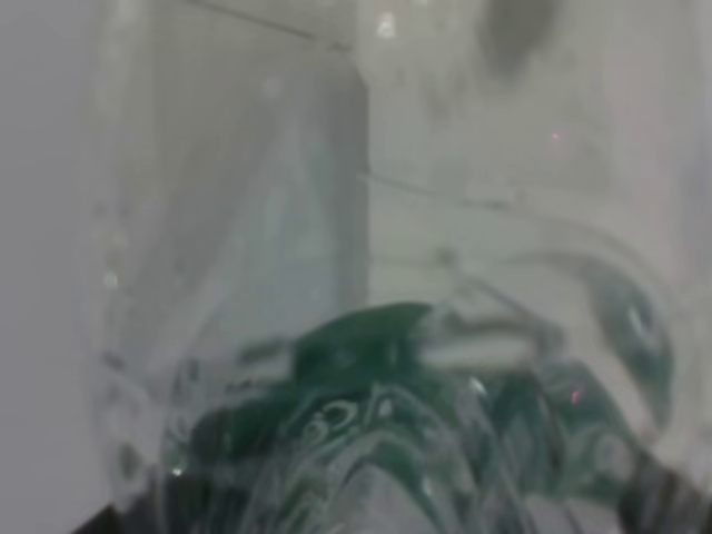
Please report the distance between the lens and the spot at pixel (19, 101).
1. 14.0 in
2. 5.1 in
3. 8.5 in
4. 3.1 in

1

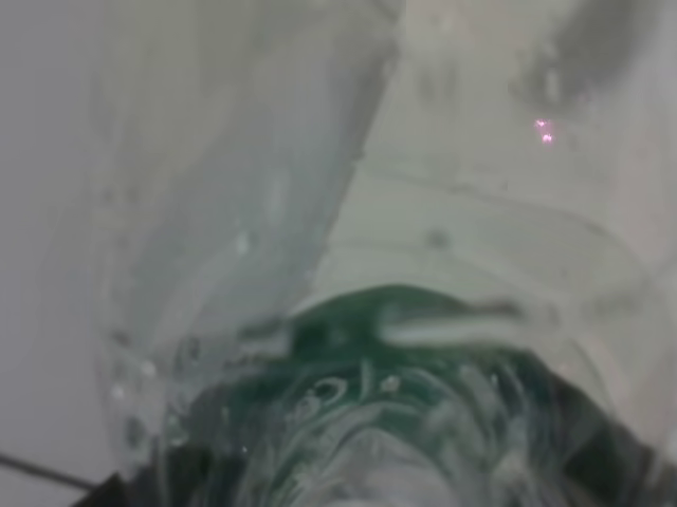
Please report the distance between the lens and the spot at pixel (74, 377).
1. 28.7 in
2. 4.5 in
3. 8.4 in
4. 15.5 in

4

